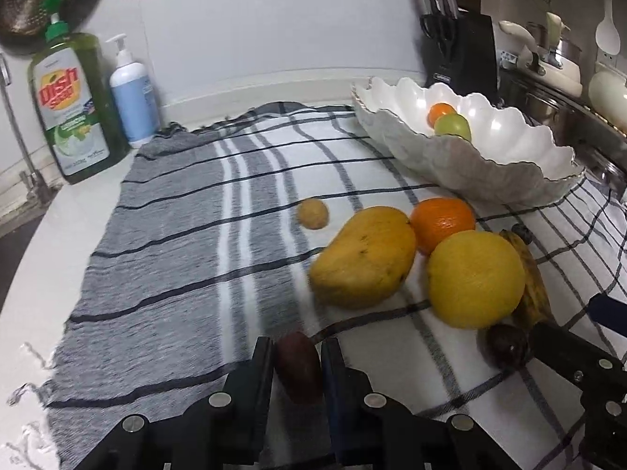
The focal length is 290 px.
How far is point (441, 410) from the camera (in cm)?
12.0
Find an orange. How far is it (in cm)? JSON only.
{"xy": [441, 224], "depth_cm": 16.4}
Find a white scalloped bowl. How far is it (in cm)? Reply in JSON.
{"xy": [479, 175], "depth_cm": 18.7}
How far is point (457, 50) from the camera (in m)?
0.339
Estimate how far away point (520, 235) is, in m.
0.188
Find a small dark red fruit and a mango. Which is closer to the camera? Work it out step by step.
Small dark red fruit: pixel (299, 373), depth ~ 11.1 cm
Mango: pixel (364, 257), depth ~ 14.8 cm
Comparison: 11.1 < 14.8
Closer: small dark red fruit
